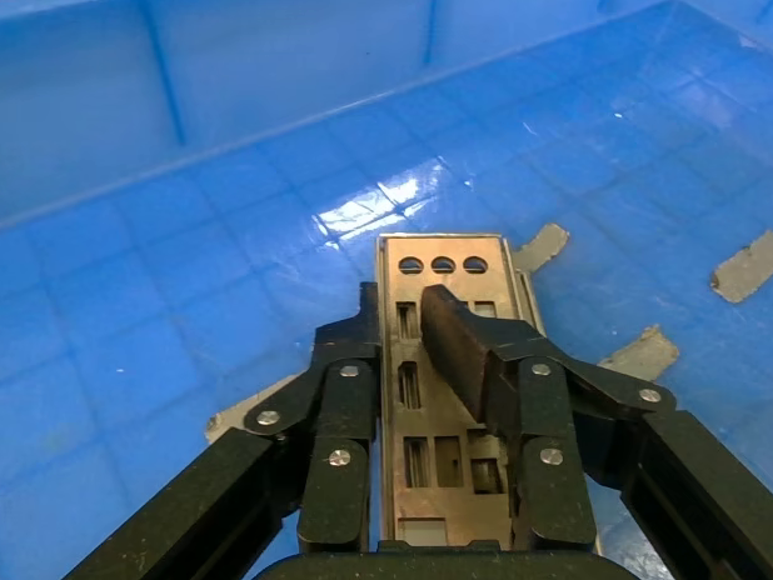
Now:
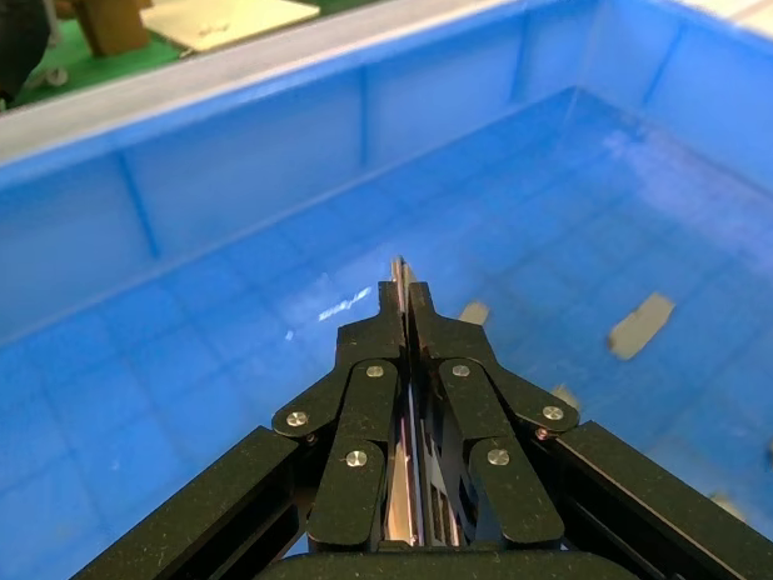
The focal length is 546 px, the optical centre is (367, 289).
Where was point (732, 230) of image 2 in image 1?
out of view
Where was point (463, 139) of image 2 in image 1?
[540, 49]
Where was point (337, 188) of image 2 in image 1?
[393, 90]
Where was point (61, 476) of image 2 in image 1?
[56, 378]
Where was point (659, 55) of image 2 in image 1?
out of view
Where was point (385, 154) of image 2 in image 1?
[451, 55]
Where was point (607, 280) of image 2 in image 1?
[711, 211]
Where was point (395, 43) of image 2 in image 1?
out of view
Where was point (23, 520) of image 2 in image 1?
[7, 422]
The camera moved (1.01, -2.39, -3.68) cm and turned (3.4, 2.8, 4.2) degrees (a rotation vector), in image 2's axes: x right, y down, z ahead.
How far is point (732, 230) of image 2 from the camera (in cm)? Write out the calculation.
Same point in image 1: out of view, so can't triangulate
Estimated depth ≈ 29.2 cm
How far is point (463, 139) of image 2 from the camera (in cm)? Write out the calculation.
Same point in image 1: (540, 49)
Lens distortion: small
With the camera's turn undone = (540, 49) rotated by (-3.4, -2.8, -4.2) degrees = (491, 79)
Disparity in y = 79 − 139 = -60 px
Pixels from centre = 79 − 289 = -210 px
Depth = (focal length × move down − pixels from centre × move ahead) / disparity = (546 × (-2.39) − (-210) × (-3.68)) / (-60) = (-1304.94 − 772.8) / (-60) = -2077.74 / (-60) = 34.6 cm
